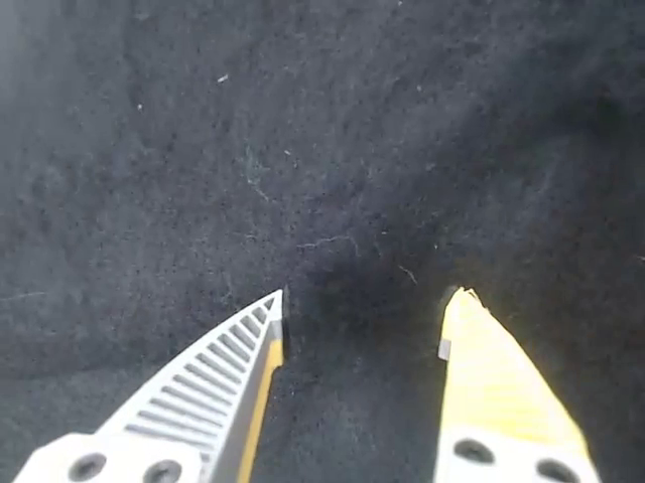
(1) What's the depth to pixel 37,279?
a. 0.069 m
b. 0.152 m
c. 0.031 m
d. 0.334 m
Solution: b.
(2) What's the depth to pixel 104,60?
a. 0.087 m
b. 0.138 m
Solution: b.
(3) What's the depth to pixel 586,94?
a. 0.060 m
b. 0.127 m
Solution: b.
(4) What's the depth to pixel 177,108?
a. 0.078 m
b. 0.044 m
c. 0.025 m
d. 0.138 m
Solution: d.
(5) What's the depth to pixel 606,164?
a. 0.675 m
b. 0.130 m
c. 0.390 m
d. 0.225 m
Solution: b.
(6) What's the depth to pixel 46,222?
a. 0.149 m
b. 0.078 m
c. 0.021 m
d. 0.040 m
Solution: a.
